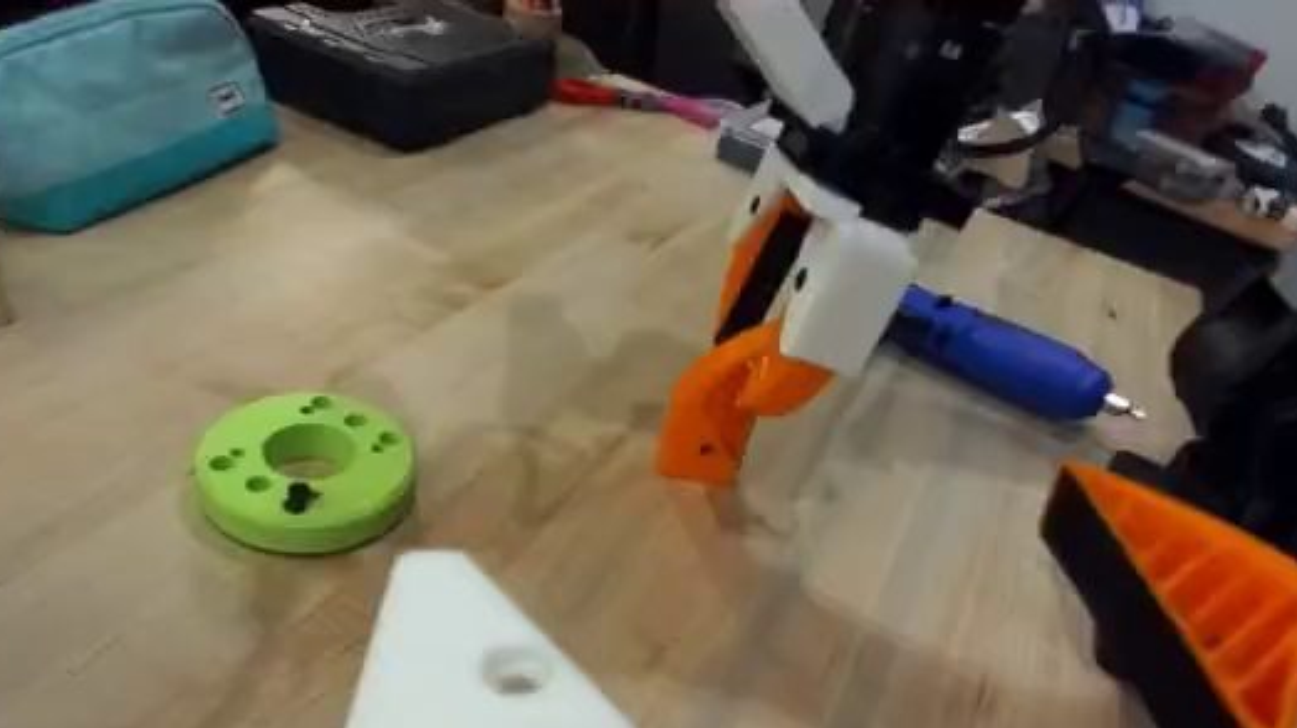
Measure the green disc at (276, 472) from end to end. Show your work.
Actual span ≈ 8.6 cm
Opposite edges: (194, 472), (414, 472)
Span in the image = 414 - 194 = 220 px
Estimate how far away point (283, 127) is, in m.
0.696
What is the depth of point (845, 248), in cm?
32.1
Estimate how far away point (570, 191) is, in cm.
71.6
